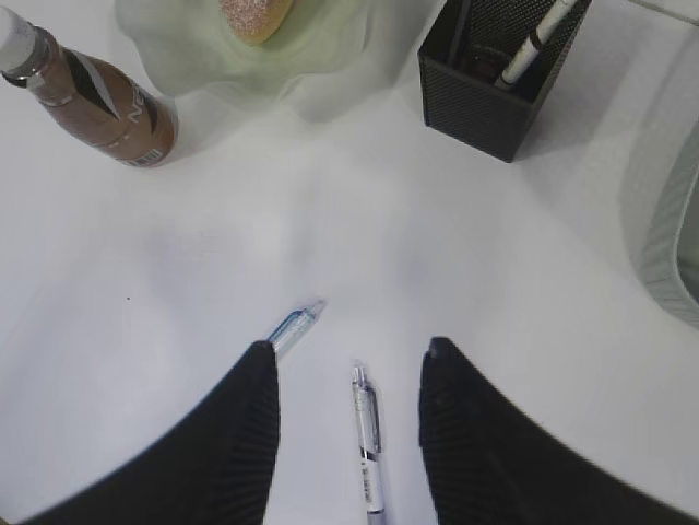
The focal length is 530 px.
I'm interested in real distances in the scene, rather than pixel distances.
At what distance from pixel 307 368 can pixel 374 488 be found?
3.65 inches

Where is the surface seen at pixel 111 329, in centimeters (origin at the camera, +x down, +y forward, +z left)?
(7.0, 42.9, 19.0)

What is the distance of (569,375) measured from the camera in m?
0.362

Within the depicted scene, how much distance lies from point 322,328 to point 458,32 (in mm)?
225

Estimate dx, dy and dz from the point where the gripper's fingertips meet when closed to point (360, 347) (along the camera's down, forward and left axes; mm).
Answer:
(51, 269, -8)

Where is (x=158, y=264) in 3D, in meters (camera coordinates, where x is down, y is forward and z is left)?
(0.018, 0.430, 0.154)

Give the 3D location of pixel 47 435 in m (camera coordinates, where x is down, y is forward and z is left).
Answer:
(0.153, 0.426, 0.240)

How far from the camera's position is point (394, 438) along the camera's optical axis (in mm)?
375

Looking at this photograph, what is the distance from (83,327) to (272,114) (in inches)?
9.01

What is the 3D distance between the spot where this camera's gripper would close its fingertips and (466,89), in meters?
0.234

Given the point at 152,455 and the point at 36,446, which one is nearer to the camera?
the point at 152,455

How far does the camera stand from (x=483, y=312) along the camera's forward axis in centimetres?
37.8

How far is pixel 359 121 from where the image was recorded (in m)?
0.420

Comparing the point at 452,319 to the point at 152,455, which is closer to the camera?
the point at 152,455

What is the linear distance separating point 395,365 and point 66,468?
0.269 meters

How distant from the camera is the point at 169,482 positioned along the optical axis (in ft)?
0.225

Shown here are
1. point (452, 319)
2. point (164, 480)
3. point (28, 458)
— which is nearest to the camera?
point (164, 480)

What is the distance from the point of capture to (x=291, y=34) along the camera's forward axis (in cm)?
44.1

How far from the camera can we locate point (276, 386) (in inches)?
4.61

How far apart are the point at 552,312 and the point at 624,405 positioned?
0.073 meters

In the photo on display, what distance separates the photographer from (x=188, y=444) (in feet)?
0.257

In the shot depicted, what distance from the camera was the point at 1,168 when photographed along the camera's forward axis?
1.553ft

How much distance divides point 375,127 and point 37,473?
37.7 cm

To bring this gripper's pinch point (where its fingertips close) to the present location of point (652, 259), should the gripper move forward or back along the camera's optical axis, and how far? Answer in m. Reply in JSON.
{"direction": "forward", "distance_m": 0.204}

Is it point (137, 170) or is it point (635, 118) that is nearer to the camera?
point (635, 118)

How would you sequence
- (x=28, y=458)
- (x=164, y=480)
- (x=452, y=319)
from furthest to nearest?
(x=28, y=458) → (x=452, y=319) → (x=164, y=480)

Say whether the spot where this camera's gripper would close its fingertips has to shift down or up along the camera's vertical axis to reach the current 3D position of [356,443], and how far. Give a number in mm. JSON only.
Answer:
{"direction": "down", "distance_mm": 117}
